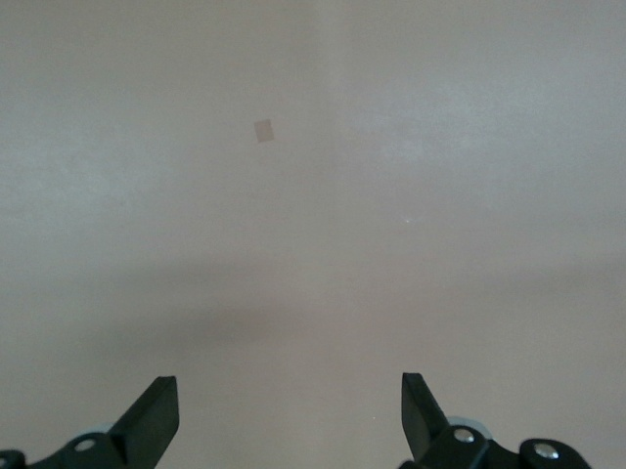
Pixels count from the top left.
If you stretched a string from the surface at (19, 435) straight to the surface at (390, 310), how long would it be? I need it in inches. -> 24.2 in.
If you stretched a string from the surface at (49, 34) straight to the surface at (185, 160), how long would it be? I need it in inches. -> 9.7 in.
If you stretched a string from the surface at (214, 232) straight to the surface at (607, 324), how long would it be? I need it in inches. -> 24.3 in.
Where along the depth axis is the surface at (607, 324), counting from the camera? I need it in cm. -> 58.0 cm.
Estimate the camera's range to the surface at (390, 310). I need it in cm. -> 57.5 cm.
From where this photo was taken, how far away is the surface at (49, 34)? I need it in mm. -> 517 mm.
